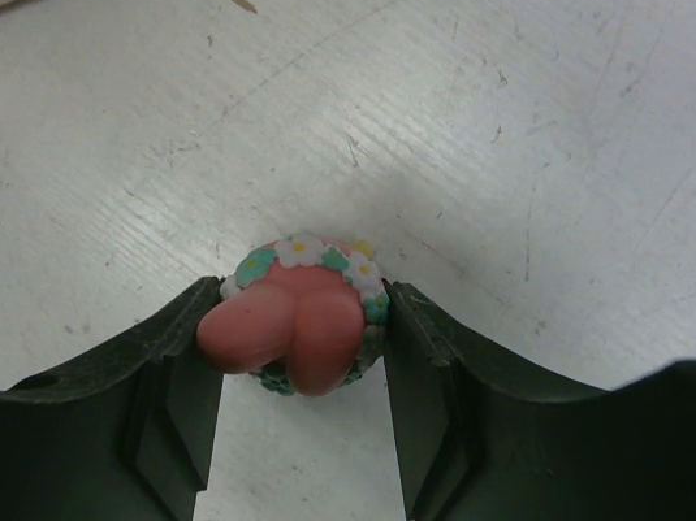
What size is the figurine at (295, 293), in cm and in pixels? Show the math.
Actual size ≈ 3.9 cm
Edges: (284, 394), (302, 235)
Apparent size = sqrt((302 - 284)^2 + (394 - 235)^2) = 160 px
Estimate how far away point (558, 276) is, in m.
0.162
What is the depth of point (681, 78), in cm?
15.6
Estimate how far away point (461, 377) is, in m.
0.077
